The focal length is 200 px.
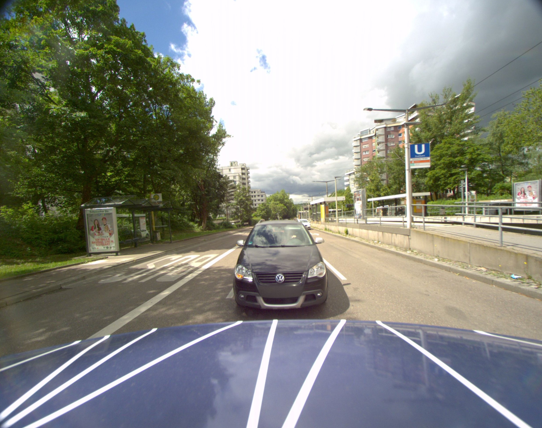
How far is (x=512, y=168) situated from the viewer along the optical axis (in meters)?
38.4

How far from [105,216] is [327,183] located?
41936 millimetres

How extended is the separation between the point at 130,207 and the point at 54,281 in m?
5.37

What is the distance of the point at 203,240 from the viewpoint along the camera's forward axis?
16.1 m

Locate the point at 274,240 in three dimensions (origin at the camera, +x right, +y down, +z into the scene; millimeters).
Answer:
(126, 791, 5855)

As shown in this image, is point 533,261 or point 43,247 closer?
point 533,261

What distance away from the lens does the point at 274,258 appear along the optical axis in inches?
143

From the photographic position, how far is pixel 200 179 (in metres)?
27.5

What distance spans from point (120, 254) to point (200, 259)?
16.8 feet

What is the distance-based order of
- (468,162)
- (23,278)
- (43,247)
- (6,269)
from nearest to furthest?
(23,278), (6,269), (43,247), (468,162)

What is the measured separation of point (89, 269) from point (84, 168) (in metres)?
6.76

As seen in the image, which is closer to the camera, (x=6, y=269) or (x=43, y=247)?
(x=6, y=269)

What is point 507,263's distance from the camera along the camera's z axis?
412cm

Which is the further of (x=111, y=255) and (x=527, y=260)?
(x=111, y=255)

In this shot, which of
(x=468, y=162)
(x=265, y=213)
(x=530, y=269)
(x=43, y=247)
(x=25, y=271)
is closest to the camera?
(x=530, y=269)

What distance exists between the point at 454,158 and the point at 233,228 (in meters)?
43.8

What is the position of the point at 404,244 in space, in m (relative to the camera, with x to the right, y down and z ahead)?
(5.26, 1.21, 7.73)

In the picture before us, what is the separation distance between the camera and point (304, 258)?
11.9ft

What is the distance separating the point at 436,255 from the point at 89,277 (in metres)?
10.6

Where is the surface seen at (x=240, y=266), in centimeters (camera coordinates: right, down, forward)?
(-50, 89, 335)

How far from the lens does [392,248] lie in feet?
28.0

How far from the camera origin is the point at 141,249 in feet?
39.4

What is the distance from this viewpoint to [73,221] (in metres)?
14.5
